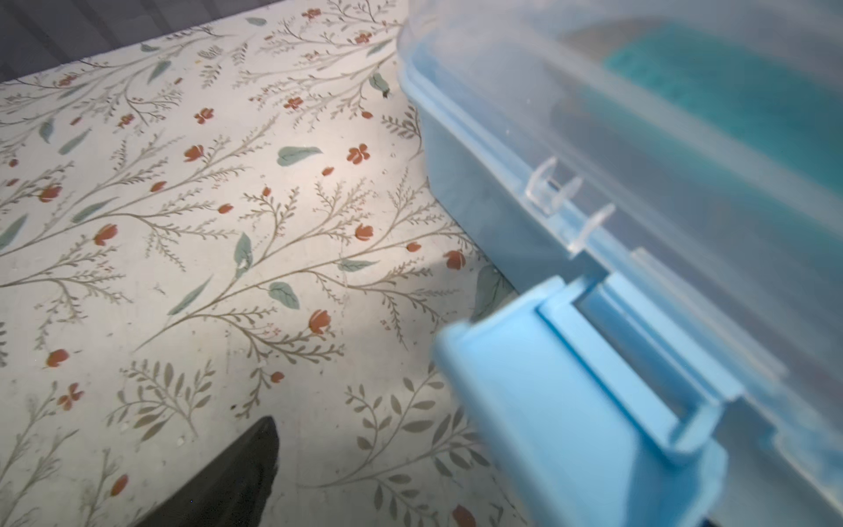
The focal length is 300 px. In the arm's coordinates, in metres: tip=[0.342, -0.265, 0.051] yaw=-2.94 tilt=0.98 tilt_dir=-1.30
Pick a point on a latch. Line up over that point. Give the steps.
Latch: pixel (570, 411)
Going straight down, the gripper lands at: (428, 437)
Offset right in the picture ≈ 0.039 m
Offset up in the picture ≈ 0.004 m
Picture right, in the arm's axes = (cos(yaw), sin(yaw)) = (cos(-2.94), sin(-2.94)) = (-0.980, -0.200)
Picture up, in the arm's axes = (-sin(yaw), cos(yaw)) = (0.200, -0.980)
Move = offset right × picture right + offset up × picture up = 0.039 × (-0.980, -0.200) + 0.004 × (0.200, -0.980) = (-0.037, -0.012) m
New position = tip + move = (0.342, -0.265) + (-0.037, -0.012) = (0.305, -0.277) m
Length of the move = √((-0.037)² + (-0.012)²) = 0.039 m
Lined up before moving (within 0.02 m)? 0.039 ≥ 0.02, so no
